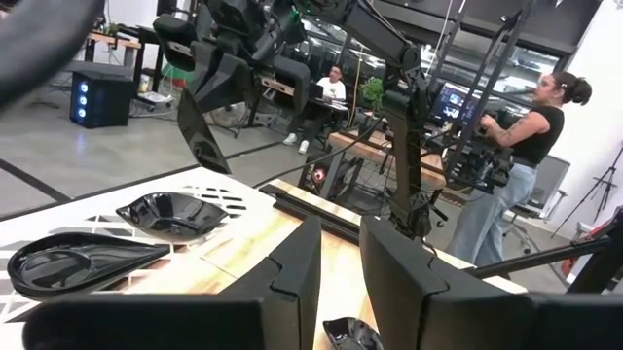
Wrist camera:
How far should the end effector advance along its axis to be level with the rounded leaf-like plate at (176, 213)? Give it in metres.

Approximately 0.213 m.

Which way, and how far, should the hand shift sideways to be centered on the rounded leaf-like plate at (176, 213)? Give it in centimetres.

Around 16.0 cm to the left.

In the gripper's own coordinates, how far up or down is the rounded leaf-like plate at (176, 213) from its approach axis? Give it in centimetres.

It's 9.8 cm down in the gripper's frame.

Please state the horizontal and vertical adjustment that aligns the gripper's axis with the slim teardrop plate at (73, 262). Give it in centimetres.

You'd move 19.5 cm to the left and 8.8 cm down.

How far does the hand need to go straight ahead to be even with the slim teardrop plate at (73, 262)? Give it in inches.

The slim teardrop plate at (73, 262): 4.2 in.

